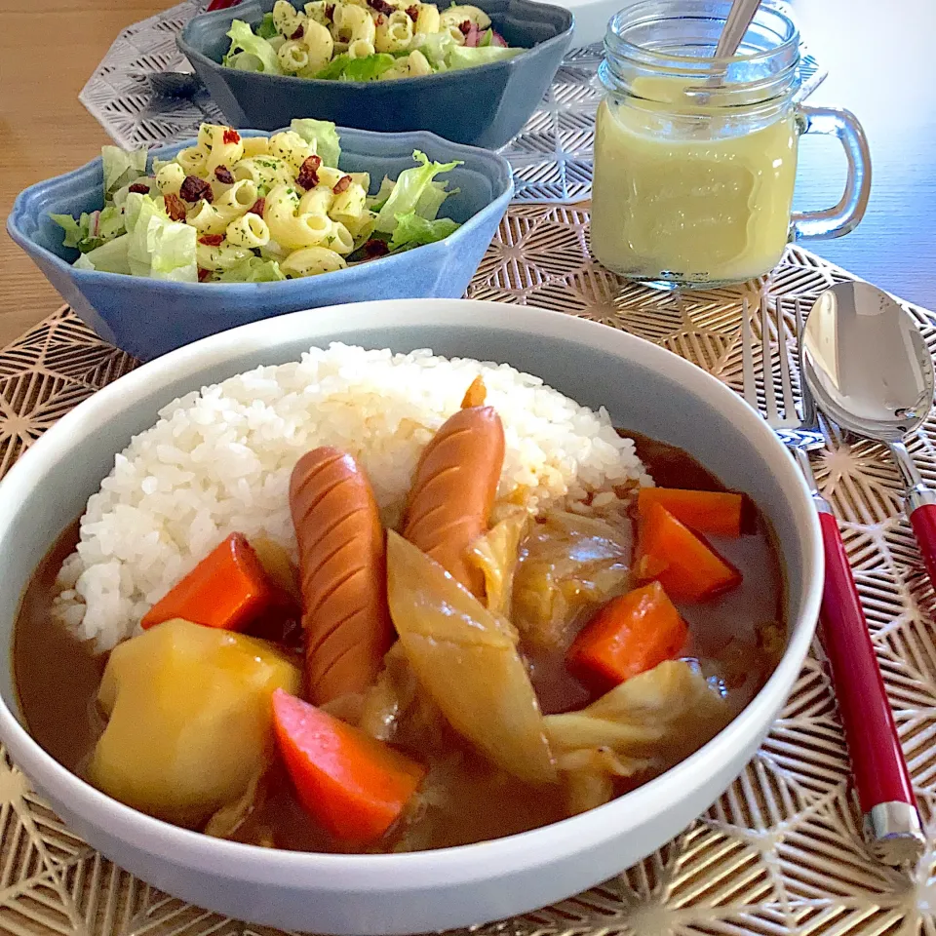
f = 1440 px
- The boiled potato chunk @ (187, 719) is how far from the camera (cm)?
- 33.8 centimetres
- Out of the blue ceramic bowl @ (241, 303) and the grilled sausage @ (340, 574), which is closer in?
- The grilled sausage
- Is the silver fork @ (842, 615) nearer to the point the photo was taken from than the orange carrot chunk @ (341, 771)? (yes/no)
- No
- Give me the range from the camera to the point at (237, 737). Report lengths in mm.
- 343 millimetres
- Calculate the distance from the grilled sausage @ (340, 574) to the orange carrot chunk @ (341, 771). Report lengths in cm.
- 5.6 centimetres
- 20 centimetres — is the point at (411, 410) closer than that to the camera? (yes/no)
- No
